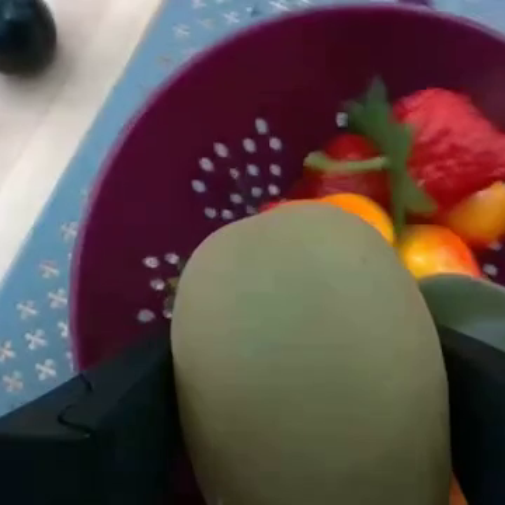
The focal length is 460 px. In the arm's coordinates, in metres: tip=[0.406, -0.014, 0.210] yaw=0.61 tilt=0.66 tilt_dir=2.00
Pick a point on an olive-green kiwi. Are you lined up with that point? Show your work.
Olive-green kiwi: pixel (300, 337)
Going straight down, the gripper lands at: (304, 336)
Error right in the image ~ -0.008 m
Error up in the image ~ -0.004 m
Image right, in the arm's axes = (cos(yaw), sin(yaw)) = (cos(0.61), sin(0.61)) = (0.820, 0.573)
Image up, in the arm's axes = (-sin(yaw), cos(yaw)) = (-0.573, 0.820)
Move = error right * image right + error up * image up = -0.008 * (0.820, 0.573) + (-0.004) * (-0.573, 0.820) = (-0.004, -0.008) m
Goal = tip + move = (0.406, -0.014) + (-0.004, -0.008) = (0.402, -0.022) m
Distance to move = sqrt((-0.004)**2 + (-0.008)**2) = 0.009 m
Lined up (within 0.02 m)? 0.009 < 0.02, so yes
